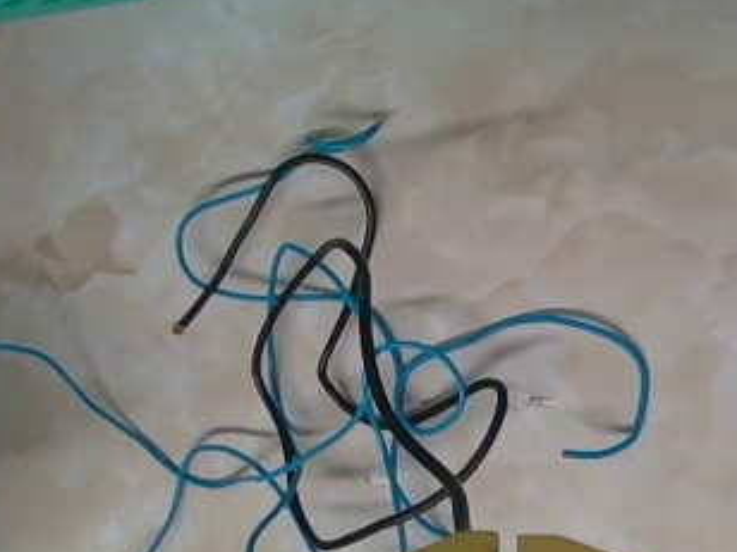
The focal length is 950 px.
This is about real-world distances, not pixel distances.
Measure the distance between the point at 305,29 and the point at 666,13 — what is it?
10.5cm

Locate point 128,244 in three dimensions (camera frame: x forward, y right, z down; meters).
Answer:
(0.315, -0.076, -0.010)

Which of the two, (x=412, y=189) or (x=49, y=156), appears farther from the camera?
(x=49, y=156)

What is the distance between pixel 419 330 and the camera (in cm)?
26.1

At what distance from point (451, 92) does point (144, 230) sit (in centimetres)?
11.6

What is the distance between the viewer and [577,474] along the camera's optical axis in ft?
0.788

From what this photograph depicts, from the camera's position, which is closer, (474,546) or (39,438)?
(474,546)

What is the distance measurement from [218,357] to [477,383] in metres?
0.088

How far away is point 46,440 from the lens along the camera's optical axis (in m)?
0.345

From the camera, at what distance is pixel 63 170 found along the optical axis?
1.075 ft

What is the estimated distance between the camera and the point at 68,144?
325 mm

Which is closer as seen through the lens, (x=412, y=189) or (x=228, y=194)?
(x=412, y=189)

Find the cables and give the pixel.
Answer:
(369, 376)

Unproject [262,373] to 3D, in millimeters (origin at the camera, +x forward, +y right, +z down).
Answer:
(292, -31, 29)

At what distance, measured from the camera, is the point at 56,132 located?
328 mm

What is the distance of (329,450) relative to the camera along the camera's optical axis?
281mm

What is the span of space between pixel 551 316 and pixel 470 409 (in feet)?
0.117

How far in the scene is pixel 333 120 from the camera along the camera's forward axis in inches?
10.58
